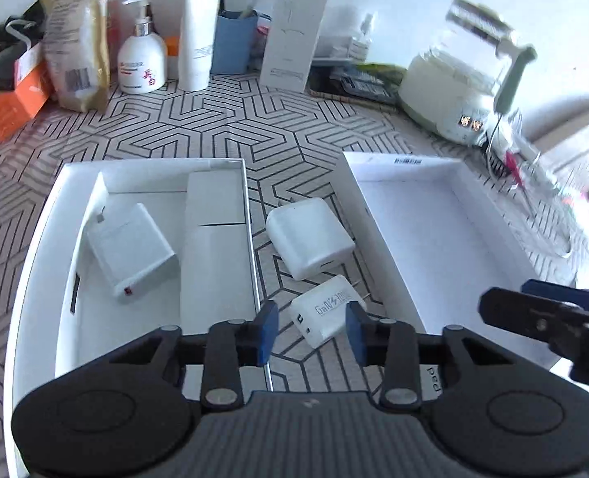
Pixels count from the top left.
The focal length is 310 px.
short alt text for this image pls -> Robot gripper over a cluttered patterned tabletop
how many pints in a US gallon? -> 8 pints
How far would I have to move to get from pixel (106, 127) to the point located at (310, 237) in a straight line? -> roughly 29.7 cm
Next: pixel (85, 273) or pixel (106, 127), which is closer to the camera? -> pixel (85, 273)
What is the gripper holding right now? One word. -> Nothing
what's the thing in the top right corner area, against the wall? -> It's a white appliance with a clear top and a grey-green handle, like a kettle or blender.
